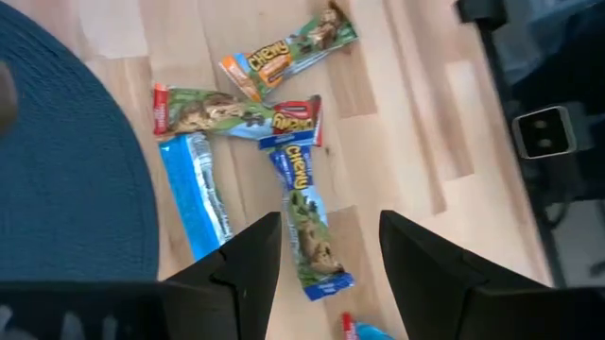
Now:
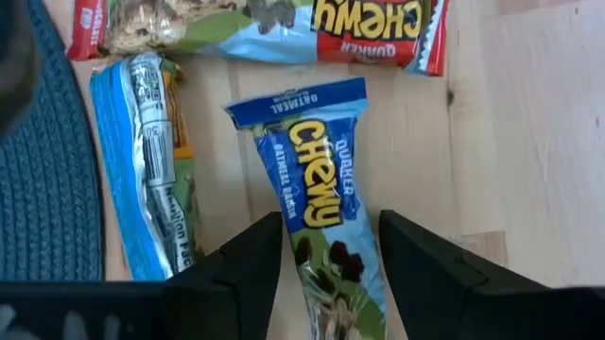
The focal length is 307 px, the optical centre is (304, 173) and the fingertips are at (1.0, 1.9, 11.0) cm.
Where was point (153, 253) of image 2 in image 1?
[211, 227]
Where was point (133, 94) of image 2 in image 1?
[195, 150]
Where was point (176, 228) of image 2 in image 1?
[221, 212]
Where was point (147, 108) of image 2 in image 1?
[203, 157]
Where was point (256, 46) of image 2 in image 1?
[245, 132]
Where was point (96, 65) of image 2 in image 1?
[162, 136]
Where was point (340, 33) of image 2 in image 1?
[282, 129]
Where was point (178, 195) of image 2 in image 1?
[218, 196]
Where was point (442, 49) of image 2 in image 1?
[322, 134]
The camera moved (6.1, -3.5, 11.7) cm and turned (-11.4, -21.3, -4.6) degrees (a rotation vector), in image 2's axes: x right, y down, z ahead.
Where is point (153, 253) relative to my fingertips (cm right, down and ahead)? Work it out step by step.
Same point in image 1: (211, 227)
Lens distortion: small
With the camera's turn undone = (211, 227) rotated by (11.4, 21.3, 4.6) degrees = (327, 161)
Disparity in x = 327 - 153 = 174 px
Pixels from centre = 327 - 304 = 23 px
Depth = (focal length * move right - pixels from centre * move ahead) / disparity = (307 * 6.1 - 23 * 11.7) / 174 = (1872.7 - 269.1) / 174 = 1603.6 / 174 = 9.2 cm
Right of the camera = (x - centre x) * depth / focal length = (153 - 304) * 9.2 / 307 = -4.5 cm
Down from the camera = (y - centre y) * depth / focal length = (253 - 173) * 9.2 / 307 = 2.4 cm
Offset = (right, down, depth) - fingertips = (-4.5, 2.4, 9.2) - (1.0, 1.9, 11.0) = (-5.5, 0.5, -1.8) cm
Between the fingers? no
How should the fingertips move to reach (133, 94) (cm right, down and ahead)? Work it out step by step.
Same point in image 1: (195, 150)
Lens distortion: small
With the camera's turn undone = (195, 150) rotated by (11.4, 21.3, 4.6) degrees = (317, 85)
Disparity in x = 317 - 133 = 184 px
Pixels from centre = 317 - 304 = 13 px
Depth = (focal length * move right - pixels from centre * move ahead) / disparity = (307 * 6.1 - 13 * 11.7) / 184 = (1872.7 - 152.1) / 184 = 1720.6 / 184 = 9.4 cm
Right of the camera = (x - centre x) * depth / focal length = (133 - 304) * 9.4 / 307 = -5.2 cm
Down from the camera = (y - centre y) * depth / focal length = (94 - 173) * 9.4 / 307 = -2.4 cm
Offset = (right, down, depth) - fingertips = (-5.2, -2.4, 9.4) - (1.0, 1.9, 11.0) = (-6.2, -4.3, -1.6) cm
Between the fingers? no
